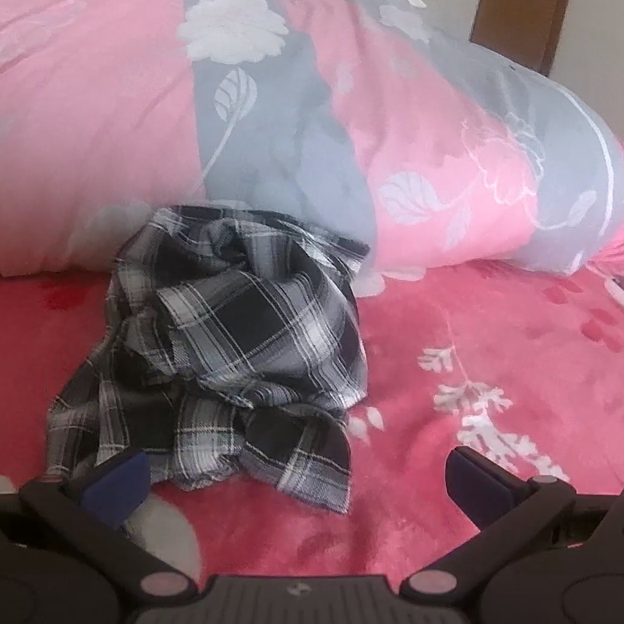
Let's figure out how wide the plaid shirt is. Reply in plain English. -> From the image, the width of the plaid shirt is estimated at 180 mm.
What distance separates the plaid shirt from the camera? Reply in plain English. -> Judging by eye, the plaid shirt is 241 mm from the camera.
